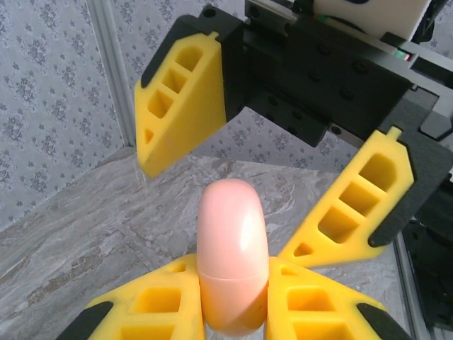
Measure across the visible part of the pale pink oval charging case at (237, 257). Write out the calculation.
Actual span ≈ 1.9 cm
Edges: (197, 257), (268, 257)
Span in the image = 268 − 197 = 71 px
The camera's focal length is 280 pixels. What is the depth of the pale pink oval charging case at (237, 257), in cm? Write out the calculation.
Depth = focal length × actual span ÷ span in the image = 280 × 1.9 ÷ 71 = 7.5 cm
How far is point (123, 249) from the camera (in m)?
0.48
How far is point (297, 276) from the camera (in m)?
0.07
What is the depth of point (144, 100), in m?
0.12
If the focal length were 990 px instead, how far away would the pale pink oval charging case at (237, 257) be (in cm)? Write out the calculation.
Depth = focal length × actual span ÷ span in the image = 990 × 1.9 ÷ 71 = 26.5 cm
